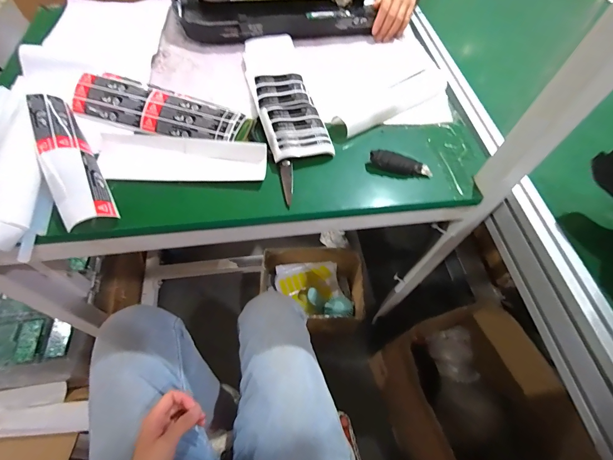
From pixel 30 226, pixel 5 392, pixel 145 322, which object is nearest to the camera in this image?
pixel 30 226

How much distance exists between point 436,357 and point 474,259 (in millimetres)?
387

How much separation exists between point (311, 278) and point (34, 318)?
81.3 centimetres

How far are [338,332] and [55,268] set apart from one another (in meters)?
0.775

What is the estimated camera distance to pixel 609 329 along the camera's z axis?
372mm

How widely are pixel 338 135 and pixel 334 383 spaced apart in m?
0.904

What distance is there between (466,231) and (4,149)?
28.32 inches

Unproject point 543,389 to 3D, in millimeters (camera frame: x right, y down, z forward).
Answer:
(628, 423, 828)

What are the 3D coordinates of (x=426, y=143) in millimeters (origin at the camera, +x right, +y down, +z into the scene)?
(203, -147, 531)

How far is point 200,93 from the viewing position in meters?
0.546

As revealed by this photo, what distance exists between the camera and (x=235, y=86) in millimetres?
563

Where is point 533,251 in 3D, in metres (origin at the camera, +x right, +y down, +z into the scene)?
(0.332, 0.032, 0.458)

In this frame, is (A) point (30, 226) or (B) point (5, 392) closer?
(A) point (30, 226)

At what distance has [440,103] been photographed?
22.26 inches

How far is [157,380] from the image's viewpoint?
0.477 m

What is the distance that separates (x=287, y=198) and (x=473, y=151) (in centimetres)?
32.8

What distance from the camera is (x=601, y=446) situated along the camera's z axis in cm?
36.7

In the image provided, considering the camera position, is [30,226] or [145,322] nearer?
[30,226]

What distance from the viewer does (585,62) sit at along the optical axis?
1.033ft

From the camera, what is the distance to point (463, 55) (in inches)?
84.84

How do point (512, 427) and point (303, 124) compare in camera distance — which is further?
point (512, 427)

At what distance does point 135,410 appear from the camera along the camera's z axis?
45.3 cm

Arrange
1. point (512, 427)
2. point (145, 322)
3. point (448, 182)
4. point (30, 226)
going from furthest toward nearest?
point (512, 427)
point (145, 322)
point (448, 182)
point (30, 226)
